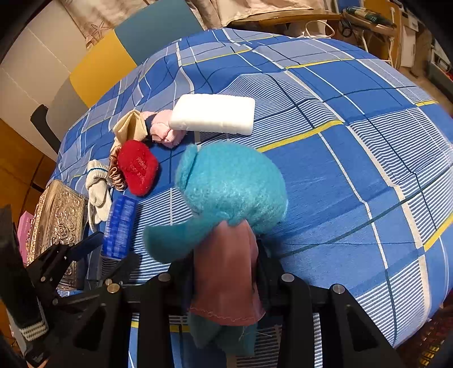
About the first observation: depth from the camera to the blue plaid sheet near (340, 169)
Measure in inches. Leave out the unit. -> 5.1
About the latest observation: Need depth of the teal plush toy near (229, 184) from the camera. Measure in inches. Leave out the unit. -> 3.6
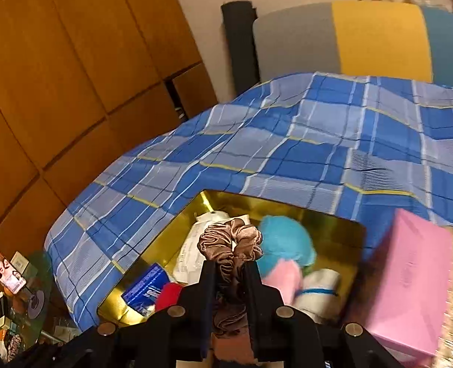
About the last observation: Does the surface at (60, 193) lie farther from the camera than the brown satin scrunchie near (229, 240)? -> yes
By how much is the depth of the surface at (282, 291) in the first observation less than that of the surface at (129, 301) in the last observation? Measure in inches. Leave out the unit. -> 7.1
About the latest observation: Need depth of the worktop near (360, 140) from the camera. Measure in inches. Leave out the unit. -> 18.1
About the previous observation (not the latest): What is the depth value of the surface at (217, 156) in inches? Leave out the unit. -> 3.9
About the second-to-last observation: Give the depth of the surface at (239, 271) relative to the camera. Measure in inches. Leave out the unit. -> 3.3
